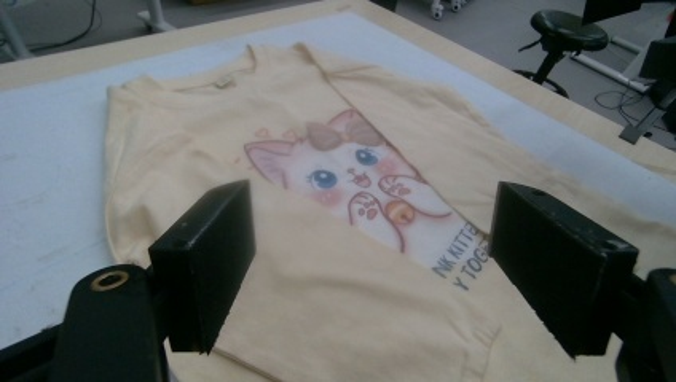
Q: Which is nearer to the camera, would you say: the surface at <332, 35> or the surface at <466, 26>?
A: surface at <332, 35>
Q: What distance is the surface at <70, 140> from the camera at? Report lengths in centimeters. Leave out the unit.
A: 27.6
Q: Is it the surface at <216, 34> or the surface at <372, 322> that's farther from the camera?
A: surface at <216, 34>
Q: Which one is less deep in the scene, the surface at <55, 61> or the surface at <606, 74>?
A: surface at <55, 61>
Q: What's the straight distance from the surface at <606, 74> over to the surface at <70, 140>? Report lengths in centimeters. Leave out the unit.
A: 284.4
